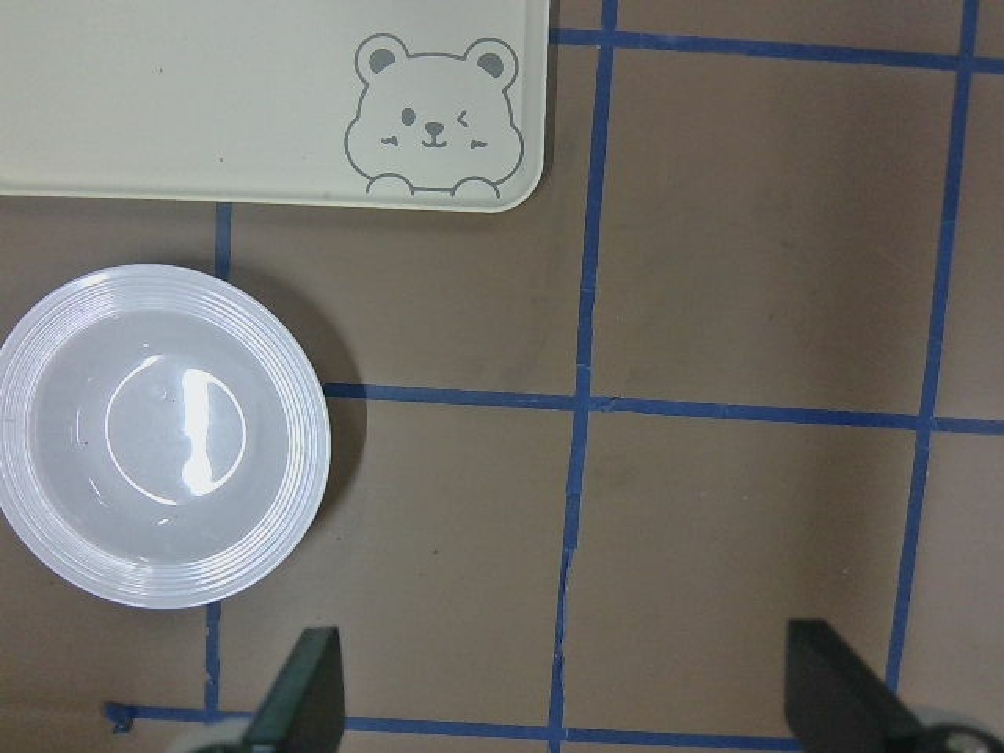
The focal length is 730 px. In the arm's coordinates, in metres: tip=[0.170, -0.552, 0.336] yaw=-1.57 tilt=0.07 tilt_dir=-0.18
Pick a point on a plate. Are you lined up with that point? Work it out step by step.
Plate: at (165, 430)
Spot straight below the gripper: (518, 441)
Gap right in the picture ≈ -0.237 m
Gap up in the picture ≈ 0.012 m
Picture right, in the arm's axes = (cos(yaw), sin(yaw)) = (cos(-1.57), sin(-1.57)) = (0.001, -1.000)
Picture up, in the arm's axes = (-sin(yaw), cos(yaw)) = (1.000, 0.001)
Move = gap right × picture right + gap up × picture up = -0.237 × (0.001, -1.000) + 0.012 × (1.000, 0.001) = (0.012, 0.237) m
Target = tip + move = (0.170, -0.552) + (0.012, 0.237) = (0.182, -0.315) m
Distance to move = √(0.012² + 0.237²) = 0.237 m
Lined up (within 0.02 m)? 0.237 ≥ 0.02, so no
